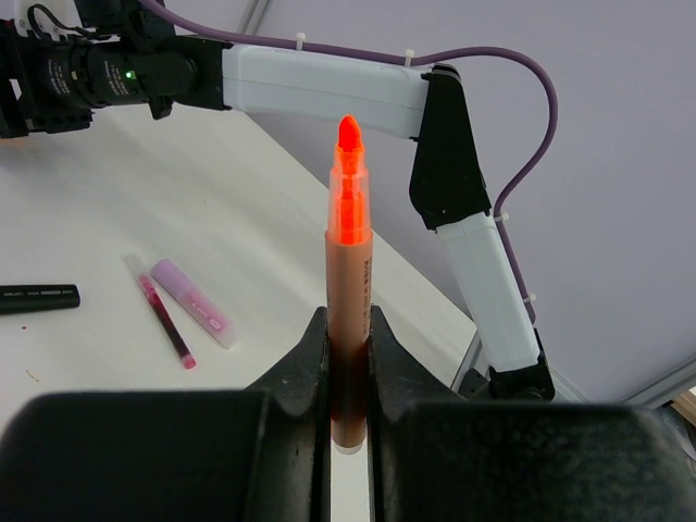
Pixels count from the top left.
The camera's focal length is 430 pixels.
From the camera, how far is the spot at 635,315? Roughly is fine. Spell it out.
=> Seven hundred nineteen millimetres.
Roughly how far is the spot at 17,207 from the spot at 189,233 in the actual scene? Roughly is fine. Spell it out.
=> One hundred seventy-one millimetres.
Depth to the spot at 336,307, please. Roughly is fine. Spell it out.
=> One hundred nine millimetres.
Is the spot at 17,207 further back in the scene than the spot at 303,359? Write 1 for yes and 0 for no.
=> 1
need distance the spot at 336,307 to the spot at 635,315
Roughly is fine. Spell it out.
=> Seven hundred eighty-three millimetres.
